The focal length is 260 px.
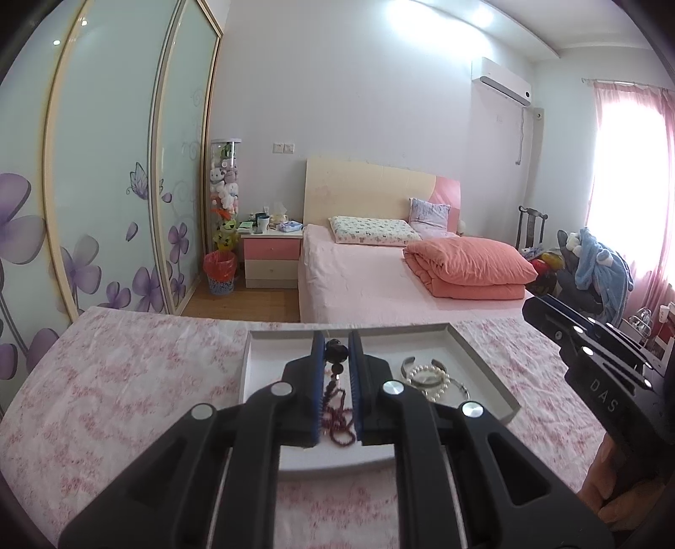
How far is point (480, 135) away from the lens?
6.916ft

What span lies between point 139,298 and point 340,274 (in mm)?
1114

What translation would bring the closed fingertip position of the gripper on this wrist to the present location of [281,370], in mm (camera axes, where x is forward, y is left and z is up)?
(195, 73, -91)

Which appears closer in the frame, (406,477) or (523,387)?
(406,477)

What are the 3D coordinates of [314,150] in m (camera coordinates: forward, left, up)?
(1.998, 0.185, 1.045)

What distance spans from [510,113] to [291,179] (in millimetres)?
2589

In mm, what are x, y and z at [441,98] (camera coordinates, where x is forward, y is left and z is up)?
(1909, -1005, 1698)

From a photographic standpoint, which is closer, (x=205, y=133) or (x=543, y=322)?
(x=543, y=322)

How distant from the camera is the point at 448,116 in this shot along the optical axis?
2.00 metres

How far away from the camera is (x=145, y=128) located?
2.987ft

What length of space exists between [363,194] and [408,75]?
126.6 cm

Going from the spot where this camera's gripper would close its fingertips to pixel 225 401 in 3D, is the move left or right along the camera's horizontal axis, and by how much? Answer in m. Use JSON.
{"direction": "left", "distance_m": 0.133}

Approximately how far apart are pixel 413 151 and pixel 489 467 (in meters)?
2.48

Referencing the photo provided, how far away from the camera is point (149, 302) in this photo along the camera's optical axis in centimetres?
118.6

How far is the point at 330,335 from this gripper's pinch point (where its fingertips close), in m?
0.25

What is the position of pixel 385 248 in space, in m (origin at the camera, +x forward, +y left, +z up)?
(1.826, -0.351, 0.196)

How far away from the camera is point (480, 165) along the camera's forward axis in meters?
2.25

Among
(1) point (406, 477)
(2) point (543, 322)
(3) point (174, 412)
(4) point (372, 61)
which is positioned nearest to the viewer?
(1) point (406, 477)

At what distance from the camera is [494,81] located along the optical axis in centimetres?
173.0

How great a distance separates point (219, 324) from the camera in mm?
405

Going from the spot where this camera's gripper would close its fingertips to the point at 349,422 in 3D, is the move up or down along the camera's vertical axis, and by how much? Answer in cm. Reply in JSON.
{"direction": "down", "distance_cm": 13.1}

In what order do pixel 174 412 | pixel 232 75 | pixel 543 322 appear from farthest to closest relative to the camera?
pixel 232 75 > pixel 174 412 > pixel 543 322

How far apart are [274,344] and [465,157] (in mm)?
2641

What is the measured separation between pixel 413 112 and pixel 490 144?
3.183 ft

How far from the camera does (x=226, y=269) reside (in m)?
1.81

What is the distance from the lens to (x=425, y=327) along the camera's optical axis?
407 mm

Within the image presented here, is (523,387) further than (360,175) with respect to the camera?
No
